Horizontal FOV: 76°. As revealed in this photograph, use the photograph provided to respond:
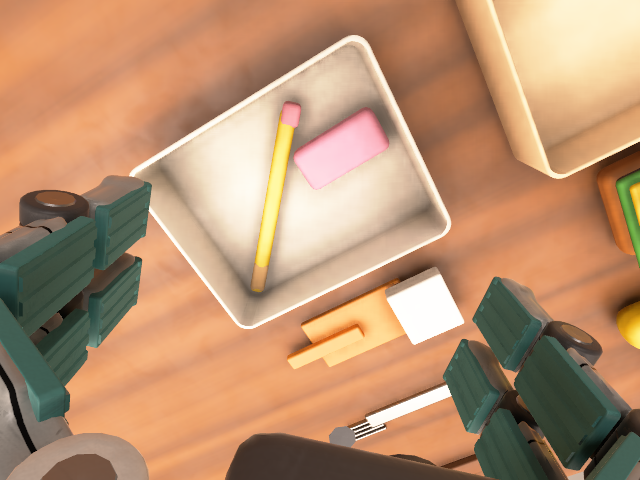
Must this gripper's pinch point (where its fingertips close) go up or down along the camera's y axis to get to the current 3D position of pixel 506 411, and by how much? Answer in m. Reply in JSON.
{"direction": "down", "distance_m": 0.034}

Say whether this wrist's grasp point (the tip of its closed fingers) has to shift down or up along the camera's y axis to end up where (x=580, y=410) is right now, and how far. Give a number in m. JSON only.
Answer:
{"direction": "down", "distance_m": 0.022}

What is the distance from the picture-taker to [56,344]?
0.327 ft

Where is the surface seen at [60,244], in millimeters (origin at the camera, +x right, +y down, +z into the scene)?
(-56, 1, 89)

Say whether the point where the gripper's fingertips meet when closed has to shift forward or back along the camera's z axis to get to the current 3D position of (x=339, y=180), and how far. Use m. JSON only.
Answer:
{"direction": "forward", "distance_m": 0.143}

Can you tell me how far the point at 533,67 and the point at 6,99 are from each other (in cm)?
34.6

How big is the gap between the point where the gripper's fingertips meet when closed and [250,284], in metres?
0.185

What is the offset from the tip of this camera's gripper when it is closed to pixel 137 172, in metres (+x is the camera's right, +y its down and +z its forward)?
(-0.105, -0.058, 0.095)

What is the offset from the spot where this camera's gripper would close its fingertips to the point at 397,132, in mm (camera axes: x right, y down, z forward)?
(55, -89, 125)

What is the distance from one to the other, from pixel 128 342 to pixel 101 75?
0.215 metres

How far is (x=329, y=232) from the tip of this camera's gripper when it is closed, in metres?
0.161

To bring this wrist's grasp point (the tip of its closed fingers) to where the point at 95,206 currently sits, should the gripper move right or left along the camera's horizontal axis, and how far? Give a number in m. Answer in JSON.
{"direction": "left", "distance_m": 0.057}

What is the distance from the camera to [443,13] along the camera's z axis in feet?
0.828

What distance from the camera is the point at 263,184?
11.55 inches

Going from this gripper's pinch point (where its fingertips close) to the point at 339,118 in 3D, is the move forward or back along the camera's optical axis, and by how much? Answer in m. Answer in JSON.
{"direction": "forward", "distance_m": 0.126}

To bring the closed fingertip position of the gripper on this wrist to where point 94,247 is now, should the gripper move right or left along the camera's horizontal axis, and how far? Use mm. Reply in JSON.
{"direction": "left", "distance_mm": 55}

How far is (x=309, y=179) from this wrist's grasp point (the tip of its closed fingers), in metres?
0.137

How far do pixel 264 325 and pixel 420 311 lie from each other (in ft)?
0.422

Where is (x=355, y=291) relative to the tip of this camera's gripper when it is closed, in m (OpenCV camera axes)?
(0.032, 0.024, 0.183)

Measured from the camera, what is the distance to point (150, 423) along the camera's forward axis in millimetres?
391
